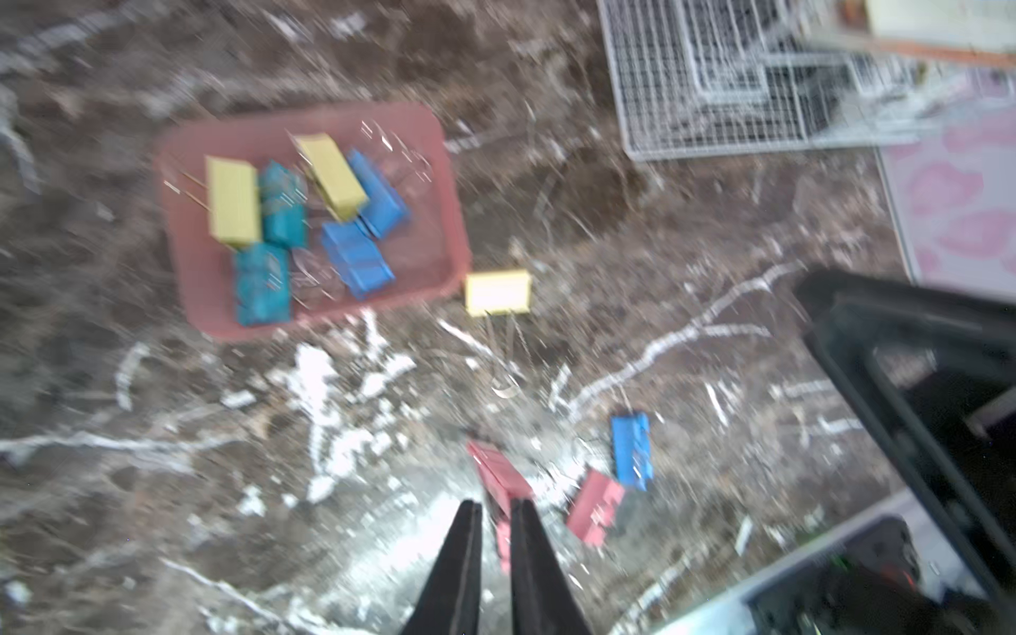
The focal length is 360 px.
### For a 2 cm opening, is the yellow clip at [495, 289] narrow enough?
no

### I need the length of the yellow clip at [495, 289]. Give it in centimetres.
5.3 cm

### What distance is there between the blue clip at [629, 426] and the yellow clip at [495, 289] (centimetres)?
16.0 cm

